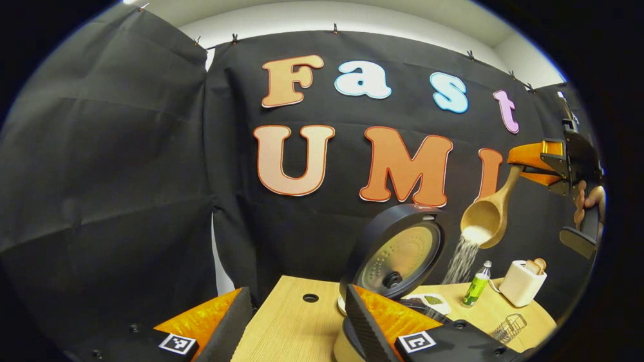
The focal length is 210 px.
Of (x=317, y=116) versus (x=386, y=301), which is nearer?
(x=386, y=301)

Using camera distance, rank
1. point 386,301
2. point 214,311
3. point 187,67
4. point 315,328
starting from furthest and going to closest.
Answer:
point 187,67 > point 315,328 > point 386,301 > point 214,311

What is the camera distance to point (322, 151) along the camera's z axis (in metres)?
0.792

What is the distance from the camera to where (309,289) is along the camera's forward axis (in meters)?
0.690

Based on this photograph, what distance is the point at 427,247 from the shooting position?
37.0cm

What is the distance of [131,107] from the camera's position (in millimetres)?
428

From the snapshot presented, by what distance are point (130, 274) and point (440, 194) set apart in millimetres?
1169

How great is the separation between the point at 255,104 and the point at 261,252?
32.21 inches

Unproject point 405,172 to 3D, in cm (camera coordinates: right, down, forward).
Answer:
(32.1, -4.1, 74.7)

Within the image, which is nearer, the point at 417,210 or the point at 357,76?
the point at 417,210

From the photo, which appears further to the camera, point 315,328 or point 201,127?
point 201,127

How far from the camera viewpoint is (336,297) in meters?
0.645

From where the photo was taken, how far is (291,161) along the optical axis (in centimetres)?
81.9

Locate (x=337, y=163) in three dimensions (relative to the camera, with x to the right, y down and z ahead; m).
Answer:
(0.061, -0.075, 0.786)

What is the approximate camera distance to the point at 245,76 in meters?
0.850

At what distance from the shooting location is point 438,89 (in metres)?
0.736

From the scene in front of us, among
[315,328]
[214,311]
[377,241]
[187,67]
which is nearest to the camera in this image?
[214,311]

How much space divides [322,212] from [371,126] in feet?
1.419

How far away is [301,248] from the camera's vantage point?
2.803 feet

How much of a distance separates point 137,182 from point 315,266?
2.676 ft

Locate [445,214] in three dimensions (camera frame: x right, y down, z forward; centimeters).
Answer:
(23.2, 6.1, 32.8)

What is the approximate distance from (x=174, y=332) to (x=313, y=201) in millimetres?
764

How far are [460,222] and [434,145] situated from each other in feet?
1.252
